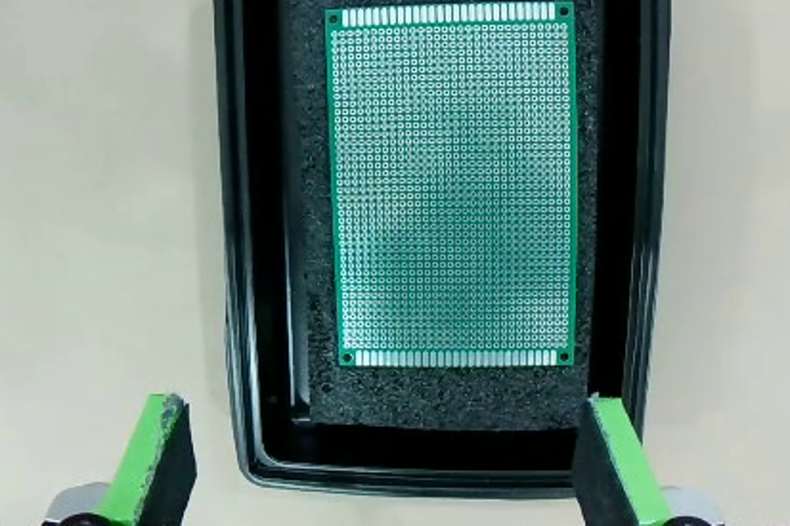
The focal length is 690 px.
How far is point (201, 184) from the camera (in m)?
0.24
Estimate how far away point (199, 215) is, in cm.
24.6
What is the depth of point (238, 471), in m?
0.26
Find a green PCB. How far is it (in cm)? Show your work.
Location: (450, 184)
Opposite edges: (450, 4), (456, 365)
Apparent size = sqrt((456 - 450)^2 + (365 - 4)^2) = 361 px
Real size ≈ 11.8 cm
Depth = focal length * real size / apparent size = 690 * 11.8 / 361 = 22.6 cm
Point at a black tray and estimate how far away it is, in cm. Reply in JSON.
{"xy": [243, 197], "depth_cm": 21.4}
